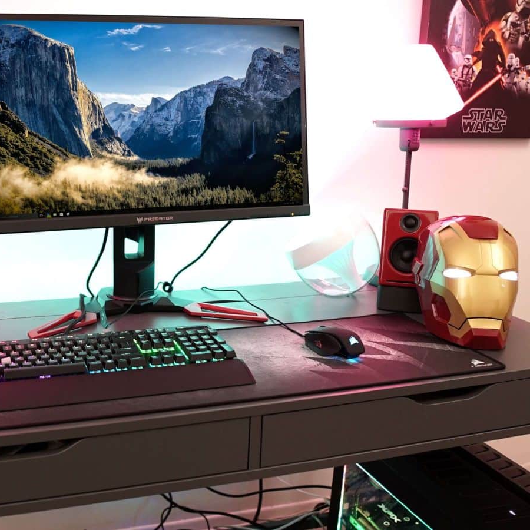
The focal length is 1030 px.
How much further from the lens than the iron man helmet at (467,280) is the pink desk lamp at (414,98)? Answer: approx. 0.27 metres
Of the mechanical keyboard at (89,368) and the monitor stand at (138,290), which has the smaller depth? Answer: the mechanical keyboard
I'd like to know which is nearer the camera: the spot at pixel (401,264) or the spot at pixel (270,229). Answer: the spot at pixel (401,264)
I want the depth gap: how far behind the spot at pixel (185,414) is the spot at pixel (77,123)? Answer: approx. 0.29 metres
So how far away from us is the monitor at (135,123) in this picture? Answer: approx. 1.81 metres
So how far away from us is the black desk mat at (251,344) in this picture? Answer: approx. 1.71 metres
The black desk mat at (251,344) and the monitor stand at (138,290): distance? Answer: approx. 0.27 metres
